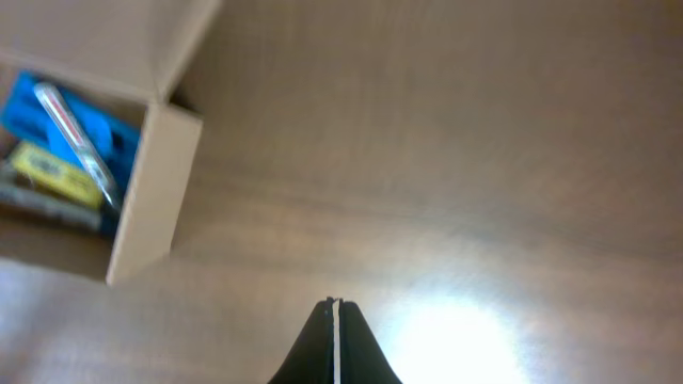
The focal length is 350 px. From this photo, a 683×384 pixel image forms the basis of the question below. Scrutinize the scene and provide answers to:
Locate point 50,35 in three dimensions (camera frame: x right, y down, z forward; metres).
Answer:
(-0.196, -0.106, 0.233)

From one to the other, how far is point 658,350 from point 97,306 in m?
0.596

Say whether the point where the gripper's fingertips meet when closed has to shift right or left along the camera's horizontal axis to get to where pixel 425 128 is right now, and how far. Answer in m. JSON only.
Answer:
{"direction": "right", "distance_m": 0.086}

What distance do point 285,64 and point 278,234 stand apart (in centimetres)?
16.5

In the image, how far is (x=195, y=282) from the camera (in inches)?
13.60

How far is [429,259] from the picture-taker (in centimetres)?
35.5

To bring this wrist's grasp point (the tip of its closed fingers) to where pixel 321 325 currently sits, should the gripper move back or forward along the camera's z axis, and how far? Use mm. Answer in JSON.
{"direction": "back", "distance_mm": 19}

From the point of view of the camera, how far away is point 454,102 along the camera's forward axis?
342 millimetres

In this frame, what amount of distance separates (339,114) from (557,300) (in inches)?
11.90

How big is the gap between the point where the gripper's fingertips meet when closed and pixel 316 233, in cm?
25.3

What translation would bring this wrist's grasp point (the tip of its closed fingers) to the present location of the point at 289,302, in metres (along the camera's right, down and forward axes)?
(-0.049, 0.079, 0.257)

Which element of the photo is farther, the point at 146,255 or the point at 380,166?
the point at 380,166

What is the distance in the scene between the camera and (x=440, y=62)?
1.107 feet

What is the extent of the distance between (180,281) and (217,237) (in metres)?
0.058

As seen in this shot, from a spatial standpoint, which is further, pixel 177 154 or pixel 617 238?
pixel 617 238

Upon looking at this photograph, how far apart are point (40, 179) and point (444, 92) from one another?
0.384 metres

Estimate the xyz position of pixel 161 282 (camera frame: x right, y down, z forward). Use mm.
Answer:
(-177, 91, 344)

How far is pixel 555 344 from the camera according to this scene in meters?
0.371

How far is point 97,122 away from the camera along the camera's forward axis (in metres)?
0.298

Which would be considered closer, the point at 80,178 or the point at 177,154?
the point at 177,154

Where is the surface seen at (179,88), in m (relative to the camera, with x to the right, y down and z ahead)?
(-0.151, -0.098, 0.328)

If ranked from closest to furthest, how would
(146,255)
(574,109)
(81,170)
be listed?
1. (146,255)
2. (81,170)
3. (574,109)

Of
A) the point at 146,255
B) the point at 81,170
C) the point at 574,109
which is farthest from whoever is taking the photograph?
the point at 574,109

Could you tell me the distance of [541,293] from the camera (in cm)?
36.5

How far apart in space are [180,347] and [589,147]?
466 mm

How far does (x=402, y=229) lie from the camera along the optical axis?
13.81 inches

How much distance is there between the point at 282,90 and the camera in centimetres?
33.3
